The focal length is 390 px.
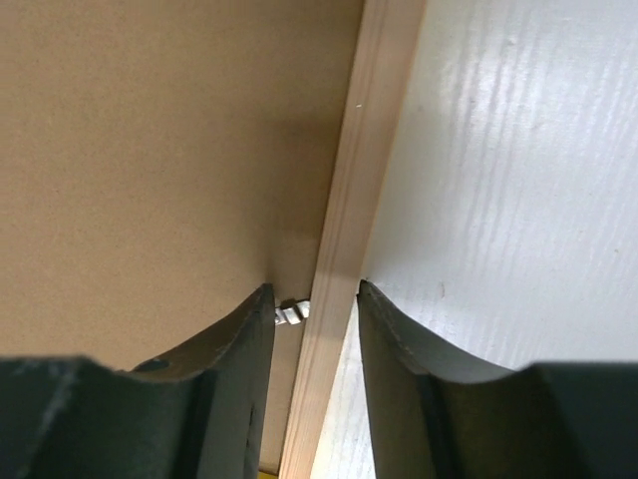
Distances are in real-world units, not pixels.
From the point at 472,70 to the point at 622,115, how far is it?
4.4cm

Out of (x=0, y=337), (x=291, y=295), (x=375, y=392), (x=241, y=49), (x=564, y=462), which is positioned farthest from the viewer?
(x=0, y=337)

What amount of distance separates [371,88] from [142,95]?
0.078m

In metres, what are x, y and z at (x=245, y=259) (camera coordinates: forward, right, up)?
(0.152, -0.029, -0.006)

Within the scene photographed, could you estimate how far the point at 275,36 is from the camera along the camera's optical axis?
0.121 metres

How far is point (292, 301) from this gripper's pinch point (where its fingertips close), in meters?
0.014

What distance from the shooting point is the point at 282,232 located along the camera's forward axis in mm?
146

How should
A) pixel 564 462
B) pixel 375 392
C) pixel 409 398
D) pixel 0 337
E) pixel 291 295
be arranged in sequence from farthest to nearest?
1. pixel 0 337
2. pixel 291 295
3. pixel 375 392
4. pixel 409 398
5. pixel 564 462

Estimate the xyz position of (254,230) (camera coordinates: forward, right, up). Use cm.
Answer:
(14.7, -2.5, 0.6)

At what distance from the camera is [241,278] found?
0.155 meters

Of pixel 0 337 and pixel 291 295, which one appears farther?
pixel 0 337

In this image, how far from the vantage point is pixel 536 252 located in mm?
140

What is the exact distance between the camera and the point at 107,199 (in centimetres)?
14.8

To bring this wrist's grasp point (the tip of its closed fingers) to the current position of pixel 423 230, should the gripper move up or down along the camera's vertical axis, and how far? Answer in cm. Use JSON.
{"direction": "up", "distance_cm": 2.3}

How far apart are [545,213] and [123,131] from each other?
14.7 centimetres

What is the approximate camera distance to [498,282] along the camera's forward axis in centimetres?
14.9

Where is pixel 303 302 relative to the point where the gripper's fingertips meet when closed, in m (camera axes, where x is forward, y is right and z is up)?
(0.007, -0.005, -0.006)

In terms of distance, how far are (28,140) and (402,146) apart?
0.135 meters

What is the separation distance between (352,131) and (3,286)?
0.164 meters

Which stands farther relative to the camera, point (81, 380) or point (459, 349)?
point (459, 349)

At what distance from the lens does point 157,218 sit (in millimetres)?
148

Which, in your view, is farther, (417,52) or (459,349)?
(417,52)

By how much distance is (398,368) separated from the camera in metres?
0.074

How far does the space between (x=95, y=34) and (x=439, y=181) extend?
12.2 centimetres

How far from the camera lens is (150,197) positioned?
146mm

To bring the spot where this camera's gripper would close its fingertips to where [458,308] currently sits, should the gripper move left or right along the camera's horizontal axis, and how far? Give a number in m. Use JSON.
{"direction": "right", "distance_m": 0.057}

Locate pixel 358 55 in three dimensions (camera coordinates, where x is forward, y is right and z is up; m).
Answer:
(0.119, 0.012, 0.058)
